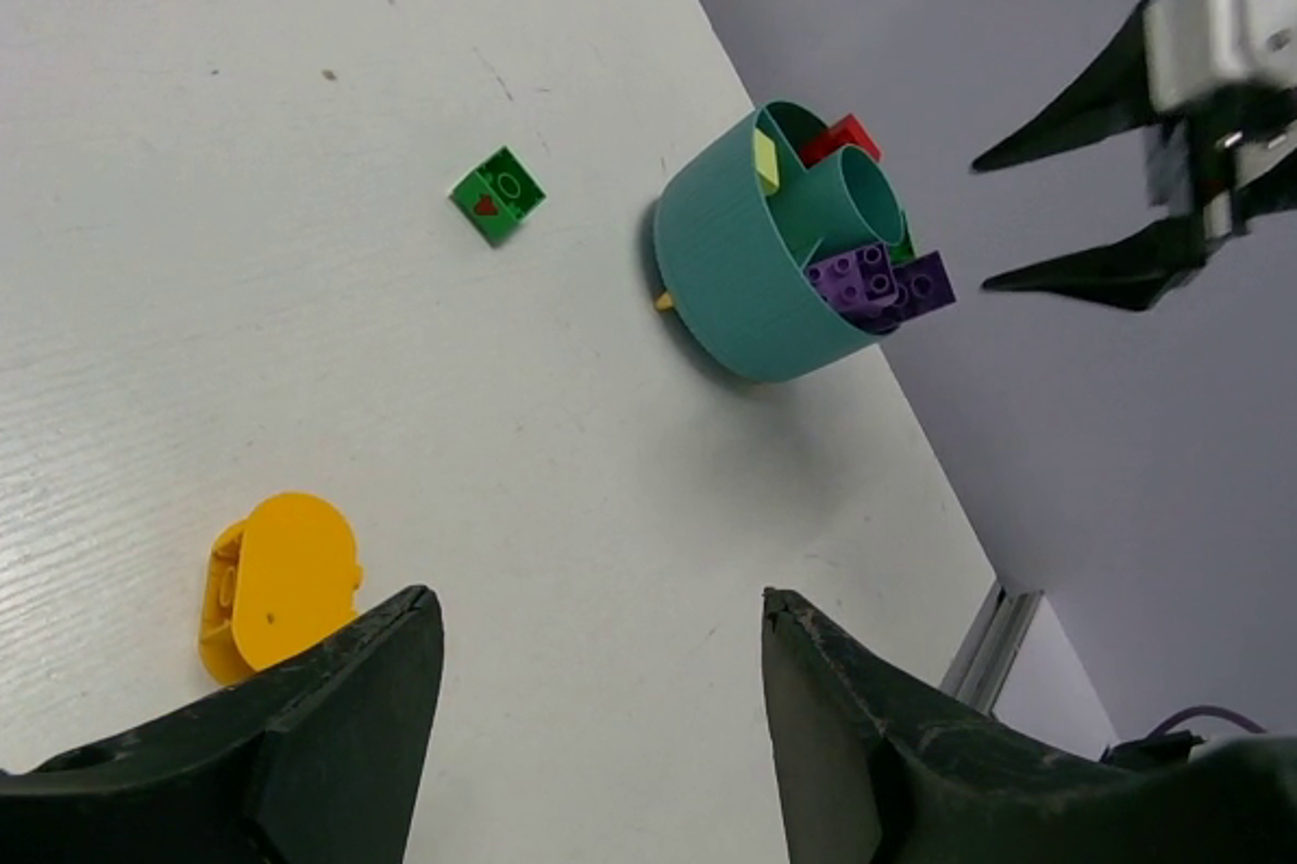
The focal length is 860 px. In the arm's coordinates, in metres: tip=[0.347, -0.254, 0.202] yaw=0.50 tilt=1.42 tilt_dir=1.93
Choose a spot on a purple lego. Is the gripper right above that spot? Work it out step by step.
Purple lego: pixel (856, 284)
Spot straight below the gripper: (215, 756)
Error right in the image ~ 0.232 m
Error up in the image ~ 0.263 m
Image right, in the arm's axes = (cos(yaw), sin(yaw)) = (cos(0.50), sin(0.50)) = (0.878, 0.479)
Image up, in the arm's axes = (-sin(yaw), cos(yaw)) = (-0.479, 0.878)
Move = error right * image right + error up * image up = 0.232 * (0.878, 0.479) + 0.263 * (-0.479, 0.878) = (0.078, 0.342) m
Goal = tip + move = (0.347, -0.254) + (0.078, 0.342) = (0.425, 0.088) m
Length of the move = sqrt(0.078**2 + 0.342**2) = 0.351 m
Lined up (within 0.02 m)? 0.351 >= 0.02, so no
